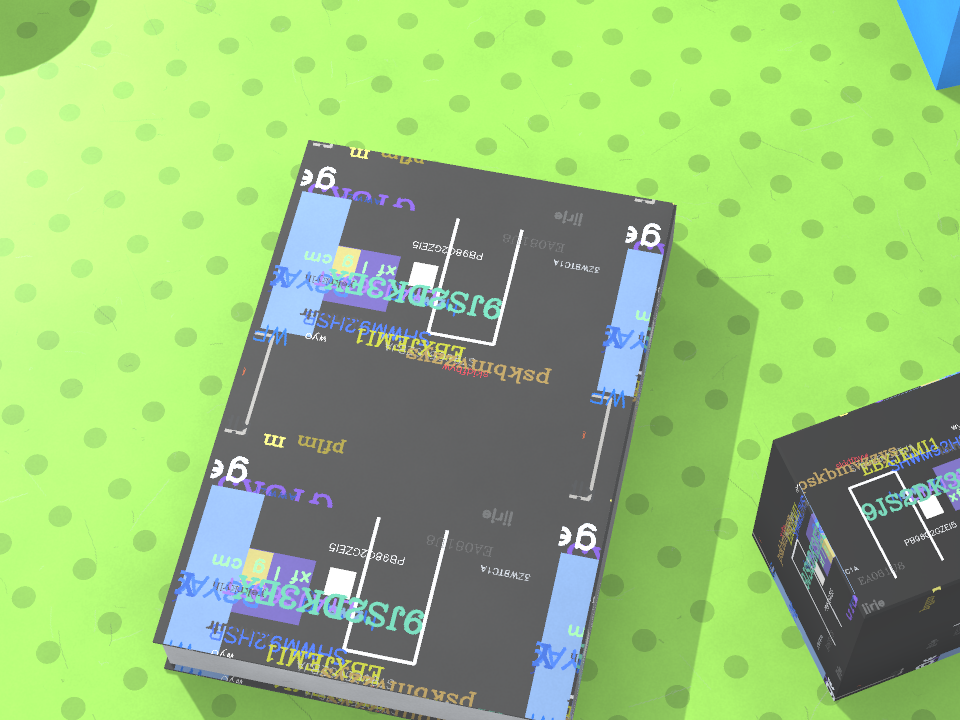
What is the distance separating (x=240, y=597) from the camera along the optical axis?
0.687 m

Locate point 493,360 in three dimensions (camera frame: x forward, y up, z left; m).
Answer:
(0.726, 0.000, -0.005)

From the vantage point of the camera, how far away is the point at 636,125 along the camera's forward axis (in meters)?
0.800

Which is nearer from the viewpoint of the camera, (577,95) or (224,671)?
(224,671)

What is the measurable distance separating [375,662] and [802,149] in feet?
0.849

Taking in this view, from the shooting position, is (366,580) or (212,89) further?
(212,89)

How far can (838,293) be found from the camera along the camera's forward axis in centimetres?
76.4

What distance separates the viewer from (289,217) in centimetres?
75.5

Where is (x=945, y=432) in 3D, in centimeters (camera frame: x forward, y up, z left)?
(65.5, -2.2, -14.2)

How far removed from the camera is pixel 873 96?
0.804m

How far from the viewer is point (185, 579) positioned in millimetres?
690

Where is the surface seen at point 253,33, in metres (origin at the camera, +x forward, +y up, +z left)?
(0.824, 0.125, 0.087)

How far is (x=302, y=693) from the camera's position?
2.283 ft

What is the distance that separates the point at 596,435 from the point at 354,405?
8.2 centimetres

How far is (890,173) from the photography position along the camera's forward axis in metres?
0.787

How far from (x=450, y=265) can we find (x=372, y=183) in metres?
0.044

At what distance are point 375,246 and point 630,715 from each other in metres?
0.185

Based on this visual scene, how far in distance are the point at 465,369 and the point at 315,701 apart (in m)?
0.121

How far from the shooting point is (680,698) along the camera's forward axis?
693 mm

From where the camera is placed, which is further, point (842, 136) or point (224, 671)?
point (842, 136)

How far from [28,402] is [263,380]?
0.089 m
